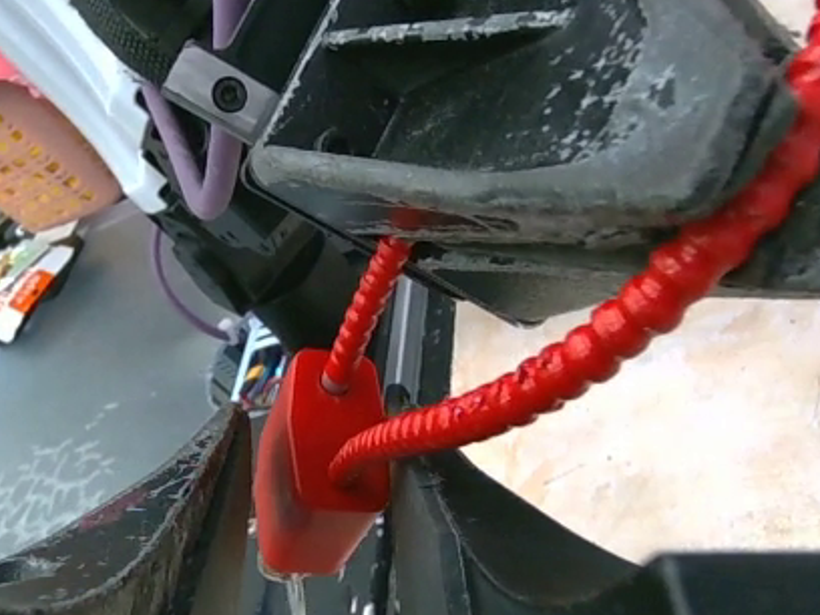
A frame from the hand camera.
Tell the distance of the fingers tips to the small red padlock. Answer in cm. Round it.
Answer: 2
